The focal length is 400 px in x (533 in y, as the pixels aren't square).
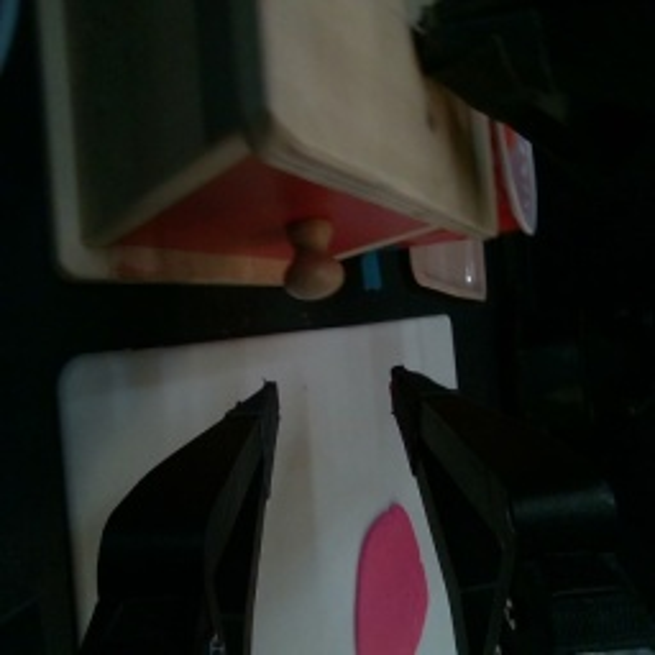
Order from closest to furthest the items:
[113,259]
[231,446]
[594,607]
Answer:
[594,607] → [231,446] → [113,259]

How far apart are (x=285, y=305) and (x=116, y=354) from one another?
0.090 meters

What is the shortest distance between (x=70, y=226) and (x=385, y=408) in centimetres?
19.9

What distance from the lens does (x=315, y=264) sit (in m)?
0.141

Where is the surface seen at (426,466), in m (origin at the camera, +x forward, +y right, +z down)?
(0.121, 0.030, 0.031)

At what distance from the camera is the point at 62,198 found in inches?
4.97

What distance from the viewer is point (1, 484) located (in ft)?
0.377

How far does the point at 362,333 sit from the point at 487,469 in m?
0.182

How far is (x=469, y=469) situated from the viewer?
0.088m

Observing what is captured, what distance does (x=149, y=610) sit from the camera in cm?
7.0

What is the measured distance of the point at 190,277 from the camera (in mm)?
161

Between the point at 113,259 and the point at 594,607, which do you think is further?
the point at 113,259

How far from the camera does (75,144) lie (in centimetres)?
12.8

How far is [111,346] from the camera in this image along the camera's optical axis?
14.1 cm

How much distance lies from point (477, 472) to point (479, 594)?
3.4 cm

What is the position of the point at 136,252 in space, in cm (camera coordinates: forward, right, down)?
(14.4, -6.9, -2.1)

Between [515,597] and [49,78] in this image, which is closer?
[515,597]

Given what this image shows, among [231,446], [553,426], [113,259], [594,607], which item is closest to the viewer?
[594,607]

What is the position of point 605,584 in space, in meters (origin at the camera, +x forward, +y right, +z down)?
(0.069, 0.048, 0.033)

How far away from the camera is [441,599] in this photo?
301 mm

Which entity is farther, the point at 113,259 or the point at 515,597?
the point at 113,259

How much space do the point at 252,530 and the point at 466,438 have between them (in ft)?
0.201
